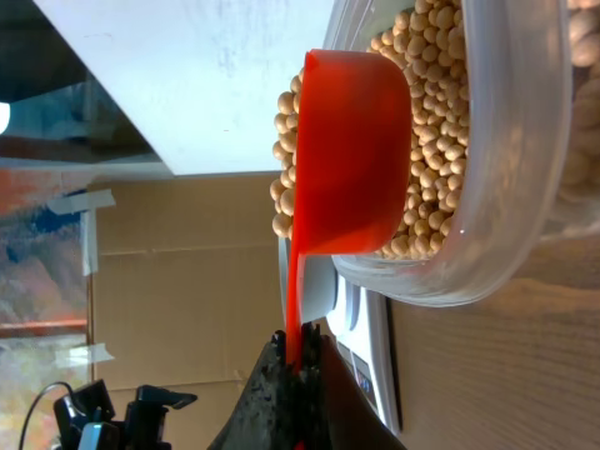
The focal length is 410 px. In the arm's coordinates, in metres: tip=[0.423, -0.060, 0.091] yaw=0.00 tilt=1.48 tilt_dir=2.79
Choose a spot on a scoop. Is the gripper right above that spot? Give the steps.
Scoop: at (348, 149)
Spot straight below the gripper: right of the image
Error right in the image ≈ -0.007 m
Error up in the image ≈ 0.052 m
Image right, in the arm's axes = (cos(yaw), sin(yaw)) = (cos(0.00), sin(0.00)) = (1.000, 0.000)
Image up, in the arm's axes = (-sin(yaw), cos(yaw)) = (0.000, 1.000)
Move = error right × image right + error up × image up = -0.007 × (1.000, 0.000) + 0.052 × (0.000, 1.000) = (-0.007, 0.052) m
Target = tip + move = (0.423, -0.060) + (-0.007, 0.052) = (0.416, -0.008) m
Length of the move = √((-0.007)² + 0.052²) = 0.052 m
Lined up (within 0.02 m)? 0.052 ≥ 0.02, so no
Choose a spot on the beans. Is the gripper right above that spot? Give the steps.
Beans: at (440, 113)
Spot straight below the gripper: right of the image
Error right in the image ≈ -0.066 m
Error up in the image ≈ 0.073 m
Image right, in the arm's axes = (cos(yaw), sin(yaw)) = (cos(0.00), sin(0.00)) = (1.000, 0.000)
Image up, in the arm's axes = (-sin(yaw), cos(yaw)) = (0.000, 1.000)
Move = error right × image right + error up × image up = -0.066 × (1.000, 0.000) + 0.073 × (0.000, 1.000) = (-0.066, 0.073) m
Target = tip + move = (0.423, -0.060) + (-0.066, 0.073) = (0.357, 0.013) m
Length of the move = √((-0.066)² + 0.073²) = 0.098 m
Lined up (within 0.02 m)? 0.098 ≥ 0.02, so no
